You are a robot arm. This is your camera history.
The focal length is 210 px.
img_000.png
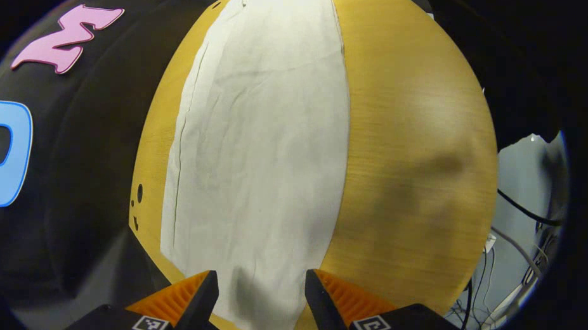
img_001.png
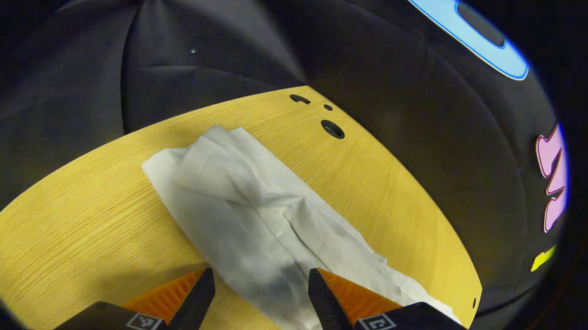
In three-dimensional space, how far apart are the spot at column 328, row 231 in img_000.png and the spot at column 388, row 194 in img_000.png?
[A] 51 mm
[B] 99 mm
A

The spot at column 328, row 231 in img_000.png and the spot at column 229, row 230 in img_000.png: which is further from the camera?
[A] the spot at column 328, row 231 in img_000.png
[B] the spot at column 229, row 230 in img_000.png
B

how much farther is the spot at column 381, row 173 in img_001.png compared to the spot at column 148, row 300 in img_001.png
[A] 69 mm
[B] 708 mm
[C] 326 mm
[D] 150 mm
C

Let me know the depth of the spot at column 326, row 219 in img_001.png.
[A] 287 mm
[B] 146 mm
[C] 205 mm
C

